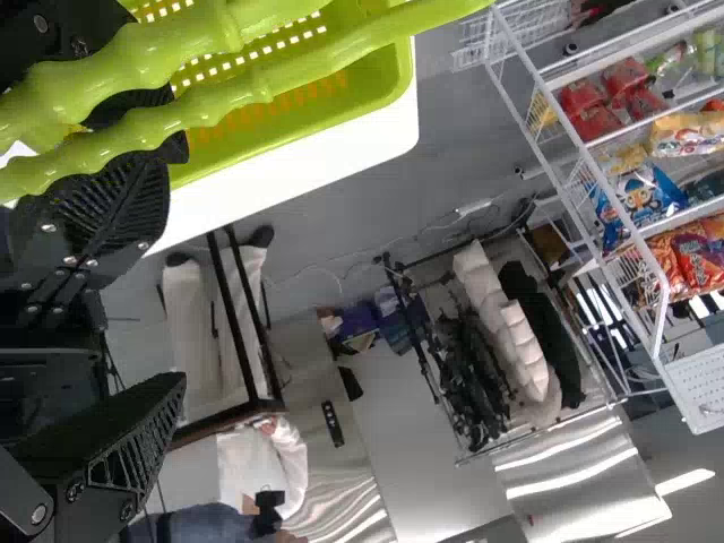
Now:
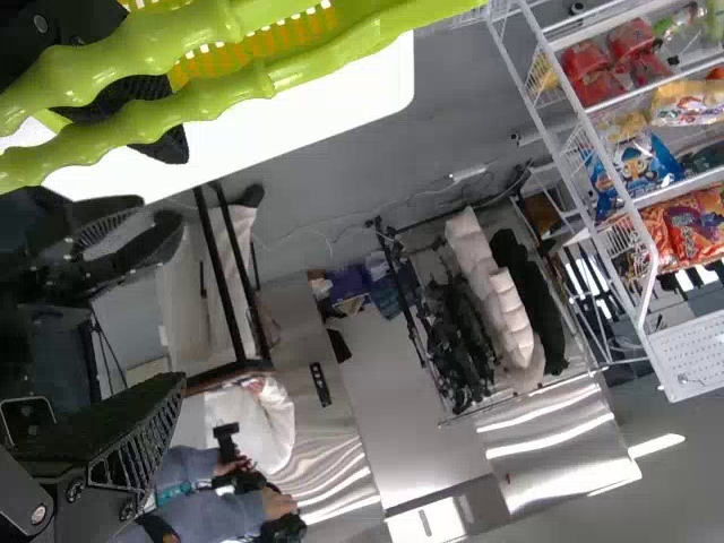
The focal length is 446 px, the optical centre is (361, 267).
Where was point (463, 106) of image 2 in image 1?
[465, 144]
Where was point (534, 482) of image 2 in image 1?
[558, 524]
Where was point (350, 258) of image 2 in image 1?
[359, 294]
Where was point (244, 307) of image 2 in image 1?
[256, 346]
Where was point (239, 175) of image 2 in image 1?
[249, 219]
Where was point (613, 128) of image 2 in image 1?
[614, 160]
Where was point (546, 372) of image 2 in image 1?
[564, 406]
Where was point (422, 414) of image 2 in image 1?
[438, 453]
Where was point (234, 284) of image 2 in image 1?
[245, 323]
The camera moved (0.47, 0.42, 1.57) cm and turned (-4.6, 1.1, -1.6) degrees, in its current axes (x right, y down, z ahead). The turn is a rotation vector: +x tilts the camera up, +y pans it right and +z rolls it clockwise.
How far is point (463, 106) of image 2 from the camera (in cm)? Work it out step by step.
In image 1: (465, 144)
Lens distortion: small
With the camera's turn undone = (465, 144) rotated by (4.6, -1.1, 1.6) degrees = (463, 108)
Parallax in y = 108 - 106 = 2 px, too small to triangulate
Depth ≈ 229.8 cm
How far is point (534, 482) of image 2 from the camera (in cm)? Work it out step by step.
In image 1: (558, 524)
Lens distortion: small
With the camera's turn undone = (558, 524) rotated by (4.6, -1.1, 1.6) degrees = (534, 481)
Parallax in y = 481 - 482 = -1 px, too small to triangulate
Depth ≈ 336.7 cm
